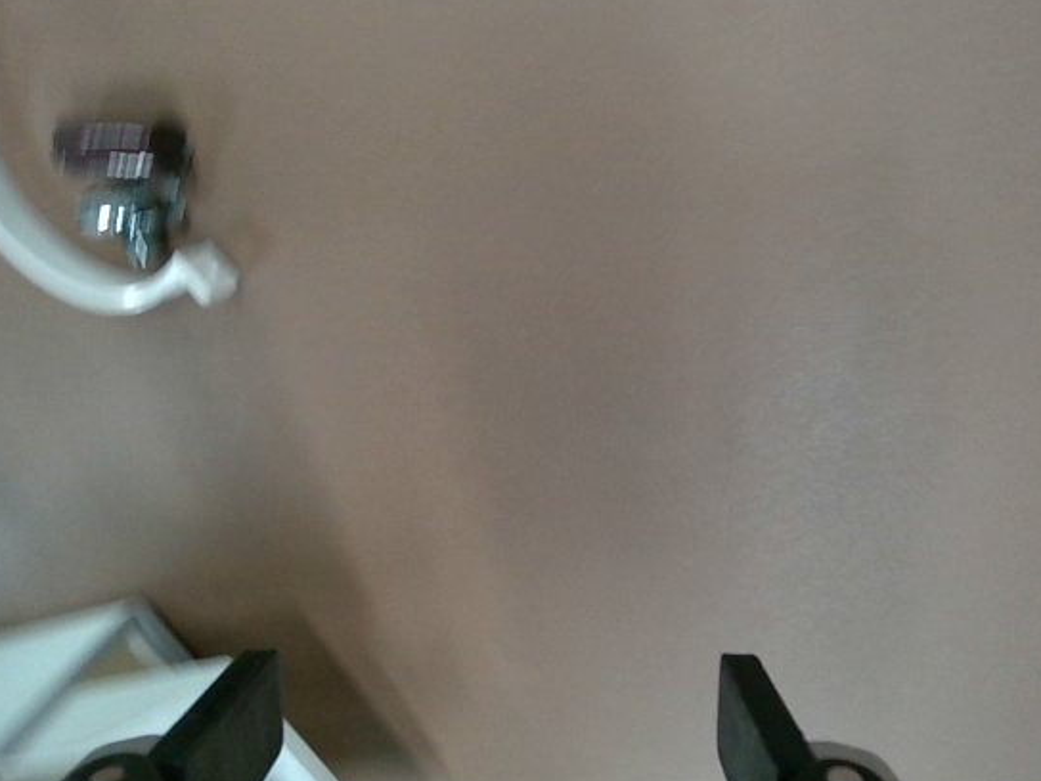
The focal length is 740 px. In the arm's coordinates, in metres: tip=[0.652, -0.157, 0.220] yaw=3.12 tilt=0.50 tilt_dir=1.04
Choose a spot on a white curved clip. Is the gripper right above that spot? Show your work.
White curved clip: pixel (18, 232)
Going straight down, the gripper lands at: (641, 318)
Error right in the image ≈ -0.353 m
Error up in the image ≈ 0.025 m
Image right, in the arm's axes = (cos(yaw), sin(yaw)) = (cos(3.12), sin(3.12)) = (-1.000, 0.022)
Image up, in the arm's axes = (-sin(yaw), cos(yaw)) = (-0.022, -1.000)
Move = error right × image right + error up × image up = -0.353 × (-1.000, 0.022) + 0.025 × (-0.022, -1.000) = (0.352, -0.033) m
New position = tip + move = (0.652, -0.157) + (0.352, -0.033) = (1.004, -0.190) m
Distance to move = √(0.352² + (-0.033)²) = 0.354 m
Lined up (within 0.02 m)? 0.354 ≥ 0.02, so no
